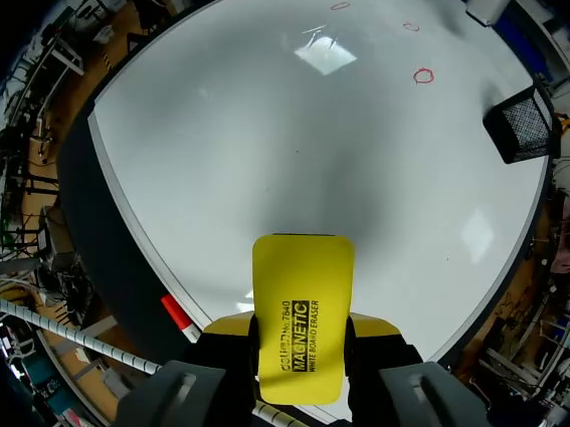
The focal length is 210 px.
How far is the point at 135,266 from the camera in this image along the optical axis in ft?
0.59

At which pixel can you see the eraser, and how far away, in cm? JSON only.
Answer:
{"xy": [302, 310], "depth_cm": 8.7}

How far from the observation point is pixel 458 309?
0.521 feet

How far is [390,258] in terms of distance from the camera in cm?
16.7

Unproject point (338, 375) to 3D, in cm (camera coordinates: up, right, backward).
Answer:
(-8.2, 2.6, -8.2)

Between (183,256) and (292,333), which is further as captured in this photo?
(183,256)

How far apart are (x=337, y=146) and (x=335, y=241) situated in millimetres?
110

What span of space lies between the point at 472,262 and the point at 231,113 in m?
0.30

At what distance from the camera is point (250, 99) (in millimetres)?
179

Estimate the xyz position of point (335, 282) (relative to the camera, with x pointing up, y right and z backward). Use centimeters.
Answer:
(-3.1, 2.2, -8.9)

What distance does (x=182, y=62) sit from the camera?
188mm

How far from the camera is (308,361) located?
8.4 cm

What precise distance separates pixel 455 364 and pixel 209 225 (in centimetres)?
34.4

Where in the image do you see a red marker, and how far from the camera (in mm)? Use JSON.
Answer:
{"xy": [178, 312], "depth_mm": 171}

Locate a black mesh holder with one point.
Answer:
(523, 124)

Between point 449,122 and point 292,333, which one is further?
point 449,122

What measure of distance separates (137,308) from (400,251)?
0.922 ft

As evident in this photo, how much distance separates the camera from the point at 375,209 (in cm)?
16.9

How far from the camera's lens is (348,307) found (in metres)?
0.09
